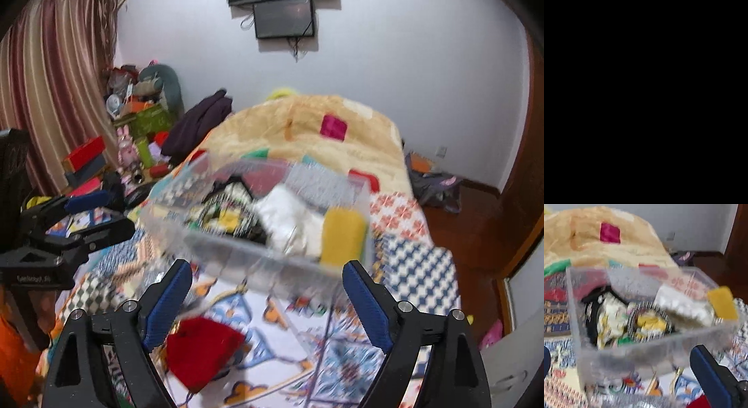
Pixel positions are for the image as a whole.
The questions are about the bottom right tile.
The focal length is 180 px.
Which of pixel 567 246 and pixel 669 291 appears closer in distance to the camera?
pixel 669 291

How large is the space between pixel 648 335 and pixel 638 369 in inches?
1.71

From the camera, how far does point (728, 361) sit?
0.916 ft

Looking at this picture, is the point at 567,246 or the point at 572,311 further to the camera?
the point at 567,246

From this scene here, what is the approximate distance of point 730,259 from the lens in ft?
7.09

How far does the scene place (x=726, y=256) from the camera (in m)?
2.23

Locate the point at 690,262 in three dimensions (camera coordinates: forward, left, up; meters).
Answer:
(1.587, -0.403, 0.381)

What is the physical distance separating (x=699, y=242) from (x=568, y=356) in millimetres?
2140

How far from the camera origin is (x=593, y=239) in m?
0.63

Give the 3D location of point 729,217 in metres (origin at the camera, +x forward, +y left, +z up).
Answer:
(1.970, -1.104, 1.097)

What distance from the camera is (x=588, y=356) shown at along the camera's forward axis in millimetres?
153

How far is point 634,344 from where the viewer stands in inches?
6.85

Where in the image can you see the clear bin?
[659,342]

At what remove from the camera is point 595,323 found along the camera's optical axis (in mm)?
245

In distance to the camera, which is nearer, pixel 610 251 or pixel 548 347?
pixel 548 347

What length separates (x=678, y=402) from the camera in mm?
209

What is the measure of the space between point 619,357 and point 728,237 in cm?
241.2

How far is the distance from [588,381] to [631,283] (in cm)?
19.3
